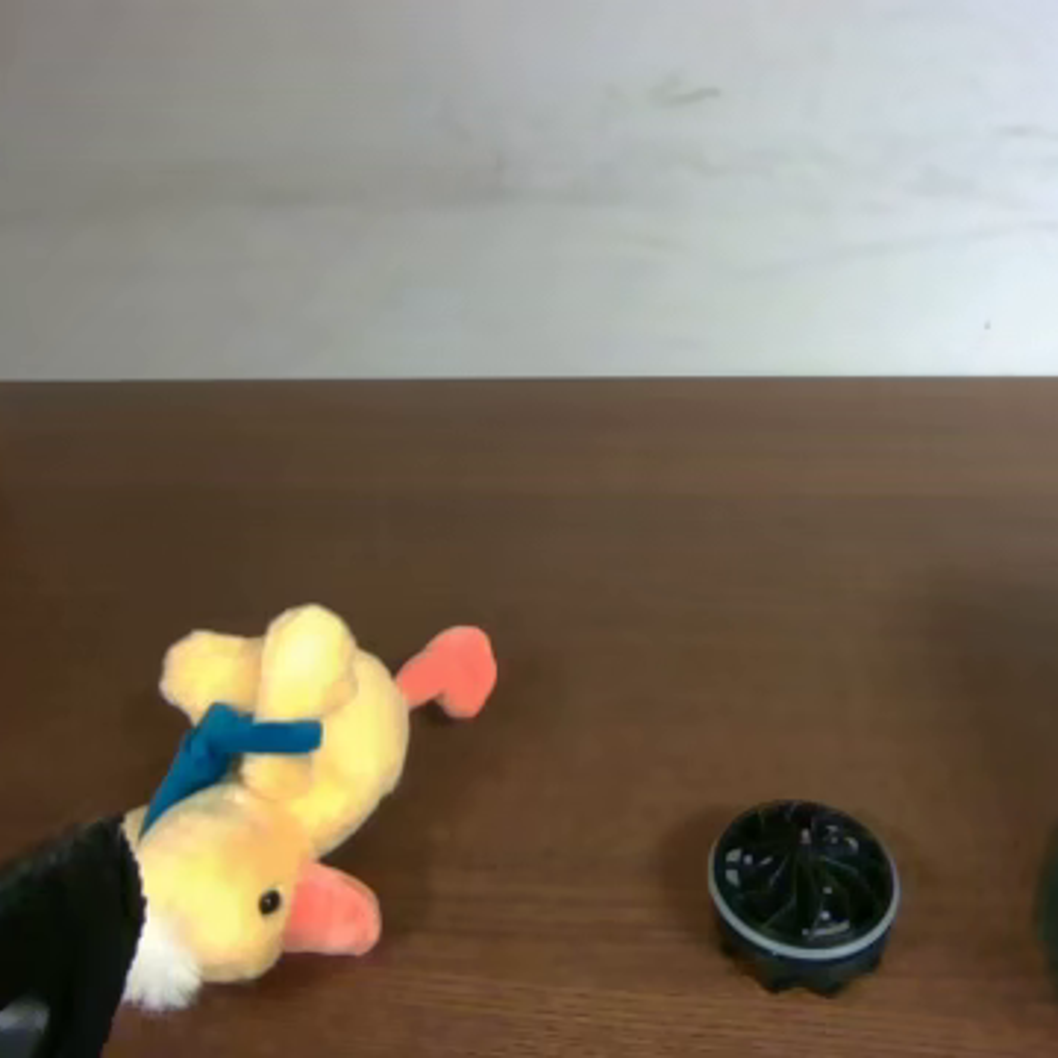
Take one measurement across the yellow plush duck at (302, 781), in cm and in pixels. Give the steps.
Real size: about 9.9 cm
Edge pixels: (256, 974), (342, 620)
Size in the image = sqrt((342 - 256)^2 + (974 - 620)^2) = 364 px
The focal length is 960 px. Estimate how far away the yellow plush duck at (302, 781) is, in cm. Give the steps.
Distance = focal length * real size / size in the image = 960 * 9.9 / 364 = 26.1 cm
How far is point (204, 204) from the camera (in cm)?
60.6
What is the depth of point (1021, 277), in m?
0.568
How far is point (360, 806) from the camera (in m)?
0.291
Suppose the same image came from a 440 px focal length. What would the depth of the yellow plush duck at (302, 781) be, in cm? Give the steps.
Distance = focal length * real size / size in the image = 440 * 9.9 / 364 = 12.0 cm
